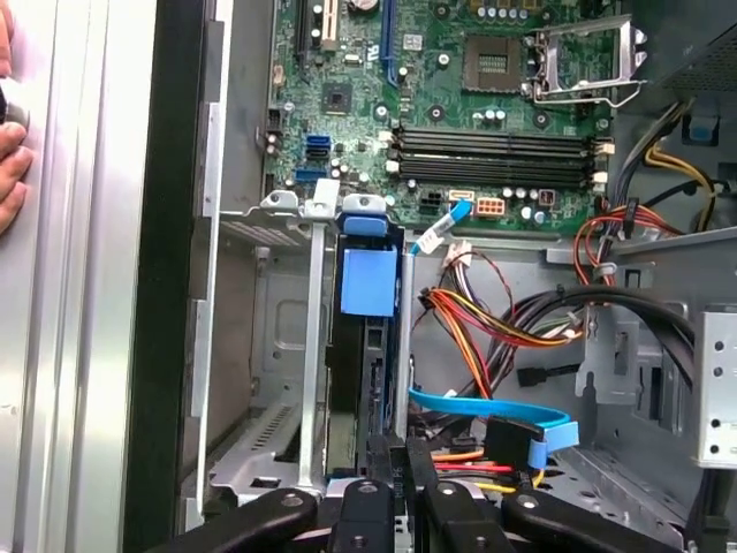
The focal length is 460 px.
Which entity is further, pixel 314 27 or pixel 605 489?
pixel 314 27

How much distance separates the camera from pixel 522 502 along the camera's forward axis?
10.6 centimetres

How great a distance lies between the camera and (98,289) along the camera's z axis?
0.349m

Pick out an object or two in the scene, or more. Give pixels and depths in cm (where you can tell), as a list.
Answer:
- disk [365, 346]: 18.9 cm
- blue ribbon [498, 407]

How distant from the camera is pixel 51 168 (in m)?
0.351

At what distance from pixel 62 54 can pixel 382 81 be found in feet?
0.827

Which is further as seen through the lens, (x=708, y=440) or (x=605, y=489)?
(x=605, y=489)

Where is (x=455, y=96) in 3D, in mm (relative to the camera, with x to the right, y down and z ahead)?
(63, -135, 329)

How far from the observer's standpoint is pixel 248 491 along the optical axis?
0.188 metres

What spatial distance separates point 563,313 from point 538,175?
0.324 feet

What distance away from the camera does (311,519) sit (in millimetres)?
102

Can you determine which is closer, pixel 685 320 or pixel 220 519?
pixel 220 519

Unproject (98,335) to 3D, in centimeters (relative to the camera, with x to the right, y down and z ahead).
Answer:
(-20.9, 4.1, 34.9)

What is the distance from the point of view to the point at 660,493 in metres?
0.247

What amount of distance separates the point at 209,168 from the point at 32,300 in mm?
268

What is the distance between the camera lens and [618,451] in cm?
29.5

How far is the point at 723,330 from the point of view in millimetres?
177

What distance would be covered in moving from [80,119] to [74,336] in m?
0.170
